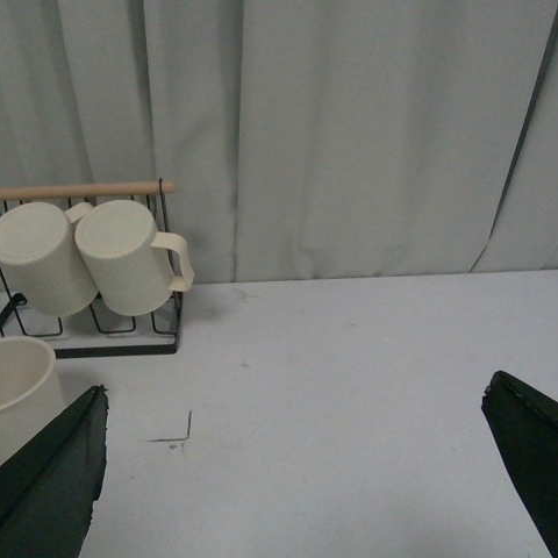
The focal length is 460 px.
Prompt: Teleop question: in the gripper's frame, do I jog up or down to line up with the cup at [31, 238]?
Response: Go down.

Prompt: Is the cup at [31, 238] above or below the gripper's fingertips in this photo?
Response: In the photo, the cup at [31, 238] is above the gripper's fingertips.

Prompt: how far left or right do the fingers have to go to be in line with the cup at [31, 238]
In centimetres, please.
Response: 19.7 centimetres to the left, more or less.

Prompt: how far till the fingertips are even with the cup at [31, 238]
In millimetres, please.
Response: About 306 millimetres, forward only.

